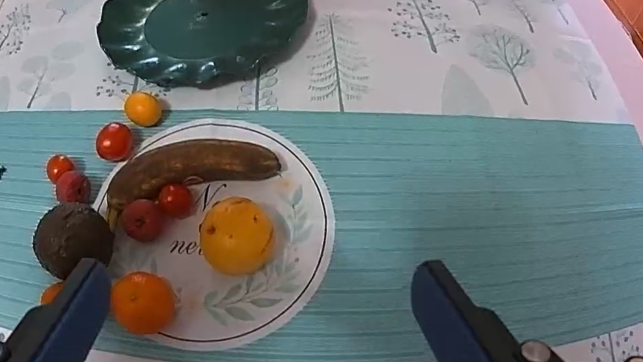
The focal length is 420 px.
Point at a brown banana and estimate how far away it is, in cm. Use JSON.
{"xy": [190, 167], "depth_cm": 33.1}
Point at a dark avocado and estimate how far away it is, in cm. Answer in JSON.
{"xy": [72, 240], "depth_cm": 27.4}
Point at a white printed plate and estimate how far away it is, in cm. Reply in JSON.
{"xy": [307, 266], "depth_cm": 31.0}
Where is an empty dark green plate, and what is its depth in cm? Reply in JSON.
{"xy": [200, 17], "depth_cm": 46.6}
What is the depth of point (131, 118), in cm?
37.9
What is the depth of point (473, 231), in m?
0.315
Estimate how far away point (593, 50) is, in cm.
43.0
